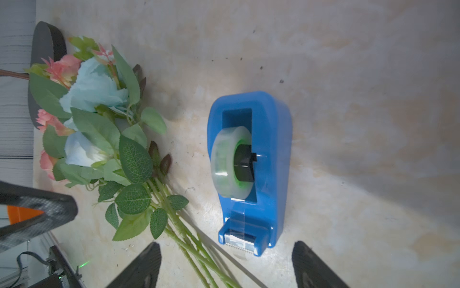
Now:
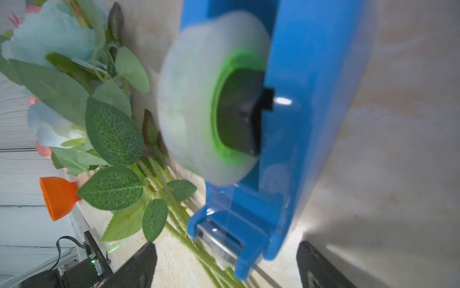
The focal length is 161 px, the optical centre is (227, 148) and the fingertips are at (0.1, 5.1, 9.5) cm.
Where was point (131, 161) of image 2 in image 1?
[143, 180]
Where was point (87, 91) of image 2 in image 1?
[118, 129]
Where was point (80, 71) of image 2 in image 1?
[109, 112]
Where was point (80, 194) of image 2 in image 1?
[115, 201]
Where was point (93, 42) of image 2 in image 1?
[125, 96]
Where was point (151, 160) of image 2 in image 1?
[156, 180]
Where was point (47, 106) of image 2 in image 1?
[84, 136]
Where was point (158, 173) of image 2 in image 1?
[161, 189]
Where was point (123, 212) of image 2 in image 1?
[128, 218]
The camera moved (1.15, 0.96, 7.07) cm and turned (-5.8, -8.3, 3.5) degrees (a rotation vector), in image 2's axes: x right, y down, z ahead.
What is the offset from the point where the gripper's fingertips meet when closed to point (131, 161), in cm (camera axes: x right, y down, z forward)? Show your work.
Match in image 1: (143, 180)
Lens distortion: small
With the camera's turn undone = (143, 180) rotated by (5.8, 8.3, -3.5) degrees = (173, 166)
Shift in x = 173 − 131 = 42 px
Pixels from centre = 173 − 227 = -54 px
Depth = (focal length × move right − pixels from centre × move ahead) ÷ shift = (161 × 1.15 − (-54) × 7.07) ÷ 42 = (185.15 − (-381.78)) ÷ 42 = 566.93 ÷ 42 = 13.5 cm
Right of the camera = (x − centre x) × depth ÷ focal length = (131 − 227) × 13.5 ÷ 161 = -8.0 cm
Down from the camera = (y − centre y) × depth ÷ focal length = (161 − 148) × 13.5 ÷ 161 = 1.1 cm
From the fingertips = (right, down, depth) − fingertips = (-8.0, 1.1, 13.5) − (0.1, 5.1, 9.5) = (-8.1, -4.0, 4.0) cm
Would closing now pinch that exact spot? no
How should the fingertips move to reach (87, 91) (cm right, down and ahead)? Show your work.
Match in image 1: (118, 129)
Lens distortion: small
With the camera's turn undone = (118, 129) rotated by (5.8, 8.3, -3.5) degrees = (147, 120)
Shift in x = 147 − 87 = 60 px
Pixels from centre = 147 − 227 = -80 px
Depth = (focal length × move right − pixels from centre × move ahead) ÷ shift = (161 × 1.15 − (-80) × 7.07) ÷ 60 = (185.15 − (-565.6)) ÷ 60 = 750.75 ÷ 60 = 12.5 cm
Right of the camera ≈ -10.9 cm
Down from the camera ≈ -4.2 cm
From the fingertips = (right, down, depth) − fingertips = (-10.9, -4.2, 12.5) − (0.1, 5.1, 9.5) = (-11.0, -9.3, 3.0) cm
Would closing now pinch that exact spot? no
